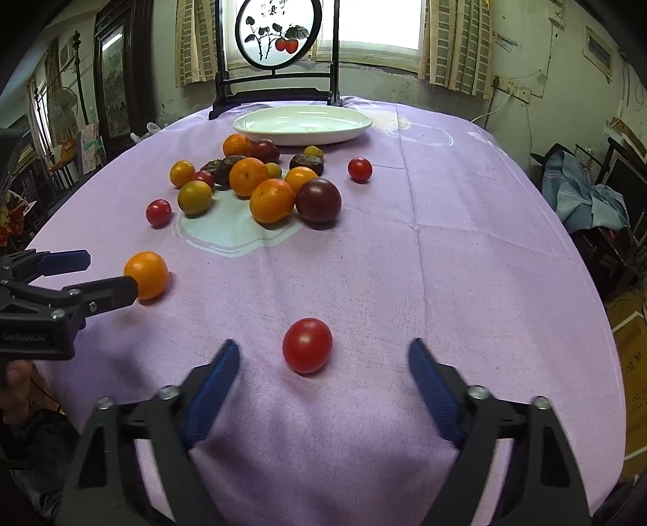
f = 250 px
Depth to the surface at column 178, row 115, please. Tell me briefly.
Around 118.7 cm.
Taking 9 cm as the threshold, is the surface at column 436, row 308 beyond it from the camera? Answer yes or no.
Yes.
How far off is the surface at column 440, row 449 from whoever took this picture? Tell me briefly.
Maybe 10.1 cm.
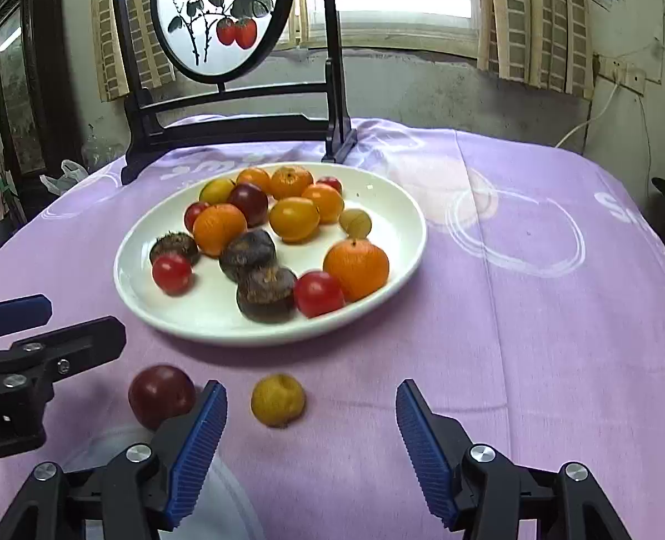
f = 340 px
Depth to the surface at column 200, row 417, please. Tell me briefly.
Around 8.9 cm.
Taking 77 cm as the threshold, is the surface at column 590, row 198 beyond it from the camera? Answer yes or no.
No.
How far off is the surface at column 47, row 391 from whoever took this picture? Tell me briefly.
Maybe 7.2 cm.
